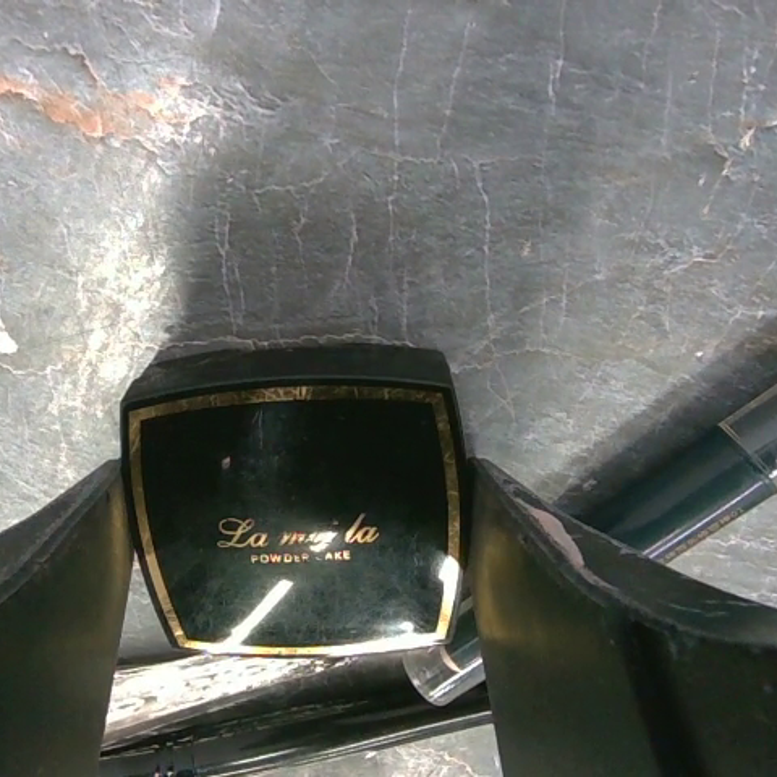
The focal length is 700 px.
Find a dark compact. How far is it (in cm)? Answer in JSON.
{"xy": [295, 445], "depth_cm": 13.1}
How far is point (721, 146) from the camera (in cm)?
12.3
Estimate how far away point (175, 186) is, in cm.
13.0
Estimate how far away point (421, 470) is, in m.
0.132
